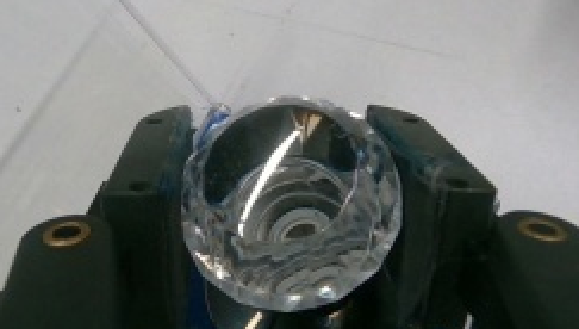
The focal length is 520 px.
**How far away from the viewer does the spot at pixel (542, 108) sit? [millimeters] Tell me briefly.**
In camera coordinates, the spot at pixel (542, 108) has a depth of 168 millimeters.

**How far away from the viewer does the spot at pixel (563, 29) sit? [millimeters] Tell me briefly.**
In camera coordinates, the spot at pixel (563, 29) has a depth of 181 millimeters.

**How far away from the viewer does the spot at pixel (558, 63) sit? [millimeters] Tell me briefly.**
In camera coordinates, the spot at pixel (558, 63) has a depth of 175 millimeters.

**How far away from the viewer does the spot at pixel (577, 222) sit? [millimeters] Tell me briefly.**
In camera coordinates, the spot at pixel (577, 222) has a depth of 150 millimeters.

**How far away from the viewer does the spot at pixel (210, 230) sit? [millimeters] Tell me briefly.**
In camera coordinates, the spot at pixel (210, 230) has a depth of 87 millimeters.

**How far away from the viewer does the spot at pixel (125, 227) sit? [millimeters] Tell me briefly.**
In camera coordinates, the spot at pixel (125, 227) has a depth of 79 millimeters.

